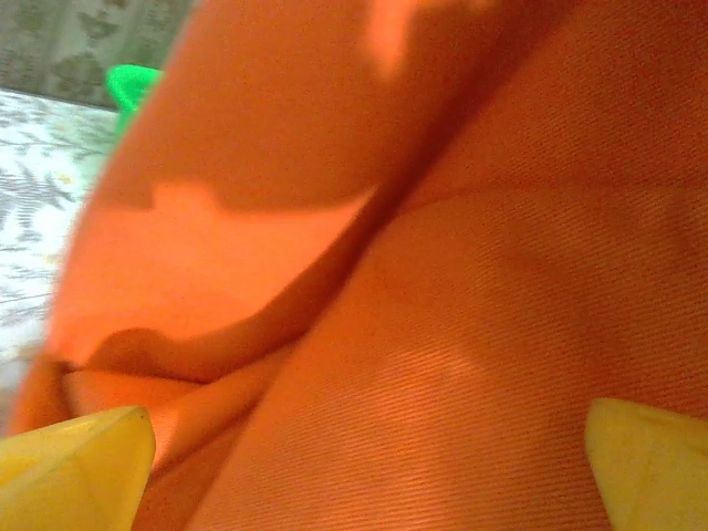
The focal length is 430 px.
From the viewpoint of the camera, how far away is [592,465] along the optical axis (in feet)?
0.304

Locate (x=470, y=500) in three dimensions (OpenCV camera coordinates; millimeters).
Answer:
(27, 56, 102)

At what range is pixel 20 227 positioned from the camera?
1.294 feet

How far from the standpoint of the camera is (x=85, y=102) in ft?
2.000

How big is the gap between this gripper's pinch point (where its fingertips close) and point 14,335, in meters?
0.357

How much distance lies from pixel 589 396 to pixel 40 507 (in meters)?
0.109

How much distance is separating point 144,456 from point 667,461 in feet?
0.329

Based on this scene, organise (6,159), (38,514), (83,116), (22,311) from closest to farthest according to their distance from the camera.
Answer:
(38,514) → (22,311) → (6,159) → (83,116)

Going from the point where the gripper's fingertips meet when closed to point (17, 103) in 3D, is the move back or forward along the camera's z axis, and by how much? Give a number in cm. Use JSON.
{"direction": "forward", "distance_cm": 40.6}

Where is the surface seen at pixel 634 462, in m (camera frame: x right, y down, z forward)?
(0.050, 0.036, 0.078)

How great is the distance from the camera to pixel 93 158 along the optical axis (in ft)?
1.705

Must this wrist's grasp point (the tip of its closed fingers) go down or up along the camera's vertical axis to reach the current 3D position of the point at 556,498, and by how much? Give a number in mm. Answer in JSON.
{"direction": "down", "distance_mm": 18}

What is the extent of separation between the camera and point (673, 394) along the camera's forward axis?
0.311 ft

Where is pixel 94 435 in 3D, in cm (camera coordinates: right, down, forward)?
(-4.8, 3.1, 7.8)

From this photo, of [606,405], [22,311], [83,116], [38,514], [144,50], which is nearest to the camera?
[38,514]

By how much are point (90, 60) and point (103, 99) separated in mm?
63

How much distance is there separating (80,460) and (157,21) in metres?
0.678

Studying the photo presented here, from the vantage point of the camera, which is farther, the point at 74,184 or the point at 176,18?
the point at 176,18

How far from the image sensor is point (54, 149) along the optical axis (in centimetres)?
48.8

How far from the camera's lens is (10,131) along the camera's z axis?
1.525 feet

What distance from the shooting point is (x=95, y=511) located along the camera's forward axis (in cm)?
7.7

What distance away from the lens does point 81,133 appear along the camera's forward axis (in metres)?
0.536

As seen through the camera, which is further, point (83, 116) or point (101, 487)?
point (83, 116)

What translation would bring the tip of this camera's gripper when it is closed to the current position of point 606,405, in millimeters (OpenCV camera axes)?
(49, -6, -7)

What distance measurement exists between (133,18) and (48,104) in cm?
15.9

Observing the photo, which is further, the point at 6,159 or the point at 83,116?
the point at 83,116
